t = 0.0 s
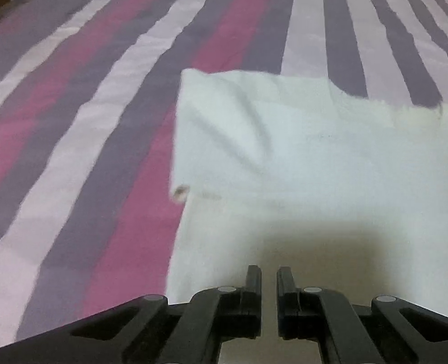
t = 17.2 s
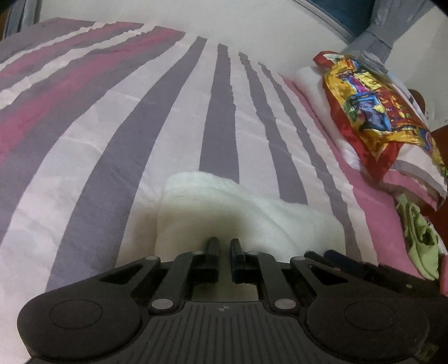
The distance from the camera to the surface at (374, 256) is 27.7 cm.
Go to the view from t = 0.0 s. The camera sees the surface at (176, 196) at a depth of 25.6 cm.
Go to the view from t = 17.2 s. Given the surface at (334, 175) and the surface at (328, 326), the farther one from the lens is the surface at (334, 175).
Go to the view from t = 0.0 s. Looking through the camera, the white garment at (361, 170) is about 27.0 cm away.
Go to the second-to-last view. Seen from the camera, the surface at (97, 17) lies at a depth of 52.1 cm.
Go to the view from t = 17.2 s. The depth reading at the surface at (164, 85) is 32.3 cm.
